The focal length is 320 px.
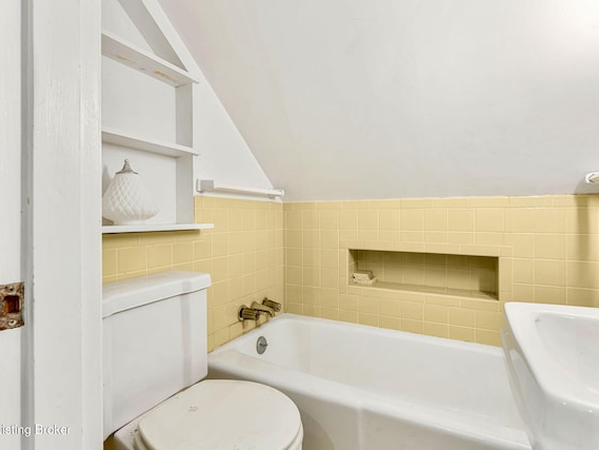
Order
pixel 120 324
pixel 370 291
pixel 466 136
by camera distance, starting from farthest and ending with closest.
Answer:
pixel 370 291 → pixel 466 136 → pixel 120 324

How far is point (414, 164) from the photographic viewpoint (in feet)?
5.64

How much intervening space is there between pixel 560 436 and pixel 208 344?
4.60ft

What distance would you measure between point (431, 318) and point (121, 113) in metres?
1.86

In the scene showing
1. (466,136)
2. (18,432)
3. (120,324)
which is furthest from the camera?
(466,136)

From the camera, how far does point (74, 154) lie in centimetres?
51

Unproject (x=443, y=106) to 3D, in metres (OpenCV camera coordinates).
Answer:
(0.63, -0.52, 1.43)

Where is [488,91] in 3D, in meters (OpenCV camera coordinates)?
(0.77, -0.54, 1.33)

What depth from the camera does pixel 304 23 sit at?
50.3 inches

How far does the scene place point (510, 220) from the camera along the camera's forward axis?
1.70 m

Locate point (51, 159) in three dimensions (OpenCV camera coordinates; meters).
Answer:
(-0.38, -0.10, 0.47)

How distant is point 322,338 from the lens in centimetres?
200

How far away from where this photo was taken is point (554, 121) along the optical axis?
4.46 ft

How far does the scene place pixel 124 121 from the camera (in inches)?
49.0

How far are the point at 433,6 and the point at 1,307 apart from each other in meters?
1.44

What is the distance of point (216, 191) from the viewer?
1633 millimetres

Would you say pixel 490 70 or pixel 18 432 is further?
pixel 490 70

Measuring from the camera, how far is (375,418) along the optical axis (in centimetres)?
111

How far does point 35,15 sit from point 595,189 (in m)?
2.06

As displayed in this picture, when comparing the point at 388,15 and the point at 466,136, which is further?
the point at 466,136

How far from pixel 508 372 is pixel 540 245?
105 cm

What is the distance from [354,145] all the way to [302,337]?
1220 mm
